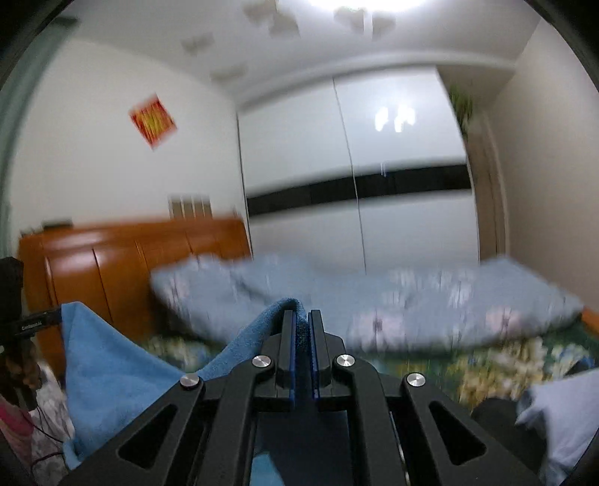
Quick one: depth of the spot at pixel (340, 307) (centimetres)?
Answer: 97.2 centimetres.
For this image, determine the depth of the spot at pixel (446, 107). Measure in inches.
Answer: 53.9 inches.
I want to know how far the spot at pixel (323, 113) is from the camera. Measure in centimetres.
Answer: 179.6 centimetres.
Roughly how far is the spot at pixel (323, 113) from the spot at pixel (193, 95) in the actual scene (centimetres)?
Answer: 121.4 centimetres.
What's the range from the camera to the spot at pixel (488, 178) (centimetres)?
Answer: 239.8 centimetres.
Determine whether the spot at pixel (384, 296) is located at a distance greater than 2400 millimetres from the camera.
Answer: No.
